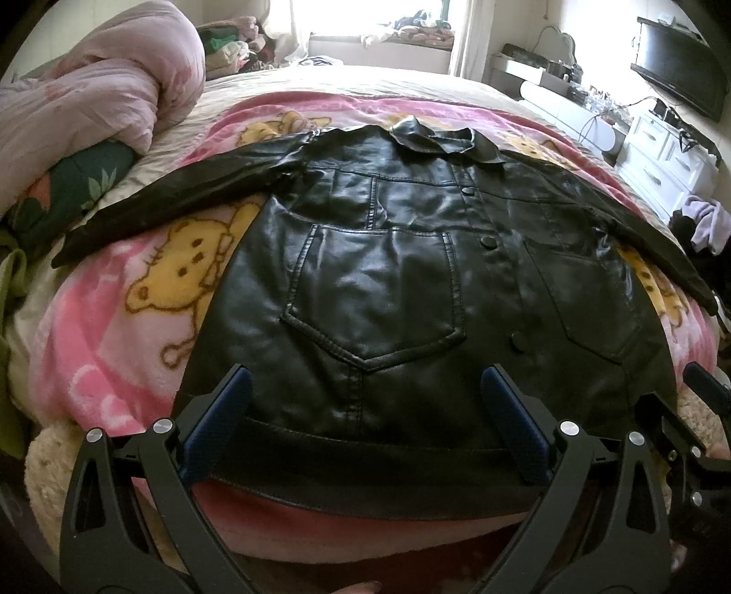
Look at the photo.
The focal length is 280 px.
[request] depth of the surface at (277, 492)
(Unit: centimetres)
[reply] It's about 11.7 cm away.
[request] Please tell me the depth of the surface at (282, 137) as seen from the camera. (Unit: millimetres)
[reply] I'd say 390 mm.
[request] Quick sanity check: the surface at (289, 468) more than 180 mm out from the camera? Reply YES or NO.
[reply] NO.
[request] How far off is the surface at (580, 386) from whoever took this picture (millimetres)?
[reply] It's 160 mm away.
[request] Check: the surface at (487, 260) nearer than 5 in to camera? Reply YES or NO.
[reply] NO.
